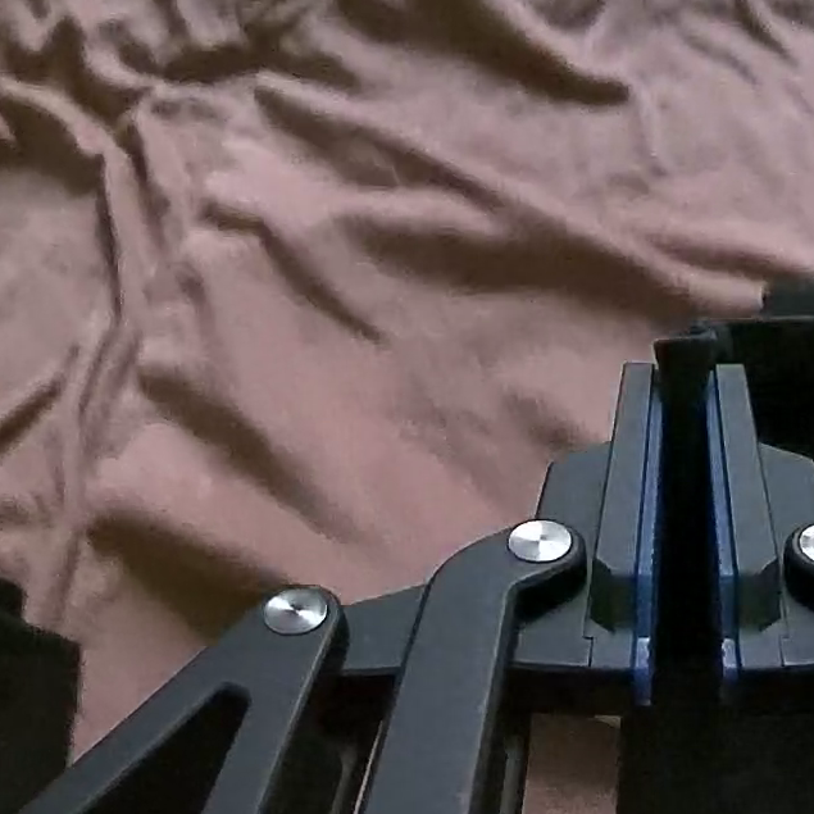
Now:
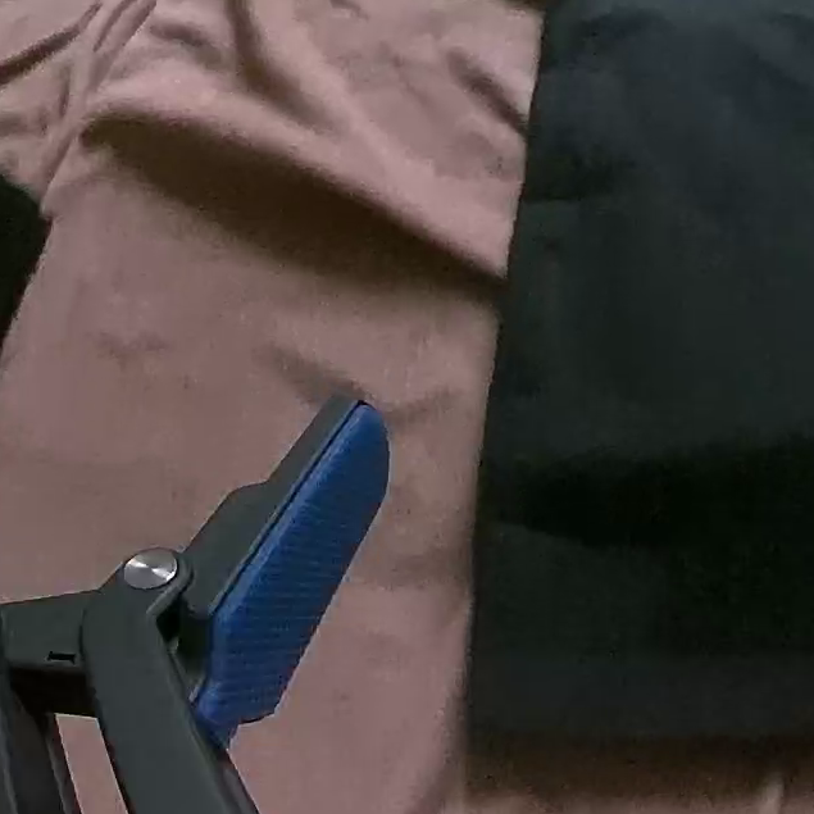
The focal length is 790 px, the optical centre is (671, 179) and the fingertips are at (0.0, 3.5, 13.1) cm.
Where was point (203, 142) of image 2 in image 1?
[207, 556]
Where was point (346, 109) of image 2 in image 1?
[379, 501]
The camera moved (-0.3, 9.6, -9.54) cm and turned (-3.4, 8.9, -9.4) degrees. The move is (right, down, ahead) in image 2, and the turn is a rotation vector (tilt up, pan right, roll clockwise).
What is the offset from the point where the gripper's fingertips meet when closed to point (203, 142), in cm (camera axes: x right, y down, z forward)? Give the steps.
Same point in image 1: (207, 556)
Lens distortion: too large to triangulate
Depth by eye ≈ 27.0 cm
Right of the camera ≈ -18.3 cm
Down from the camera ≈ -1.4 cm
From the fingertips = (right, down, depth) − fingertips = (-18.3, -1.4, 27.0) − (0.0, 3.5, 13.1) = (-18.3, -4.9, 13.9) cm
If I closed now, would that point be between the fingertips? no
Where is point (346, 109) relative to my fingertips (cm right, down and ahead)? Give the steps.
Same point in image 1: (379, 501)
Lens distortion: too large to triangulate
Depth by eye ≈ 29.6 cm
Right of the camera ≈ -13.0 cm
Down from the camera ≈ -2.8 cm
From the fingertips = (right, down, depth) − fingertips = (-13.0, -2.8, 29.6) − (0.0, 3.5, 13.1) = (-13.0, -6.3, 16.5) cm
If I closed now, would that point be between the fingertips? no
